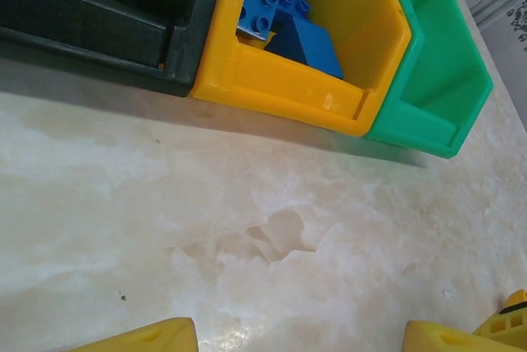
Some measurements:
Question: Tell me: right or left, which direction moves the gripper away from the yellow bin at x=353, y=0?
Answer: Left

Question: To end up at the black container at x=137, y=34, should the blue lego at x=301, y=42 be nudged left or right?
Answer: Left

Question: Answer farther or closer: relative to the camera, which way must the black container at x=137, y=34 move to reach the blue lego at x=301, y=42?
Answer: Farther

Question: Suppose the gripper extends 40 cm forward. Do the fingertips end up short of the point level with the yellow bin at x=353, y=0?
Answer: No

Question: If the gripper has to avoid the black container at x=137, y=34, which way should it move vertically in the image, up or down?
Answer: Down

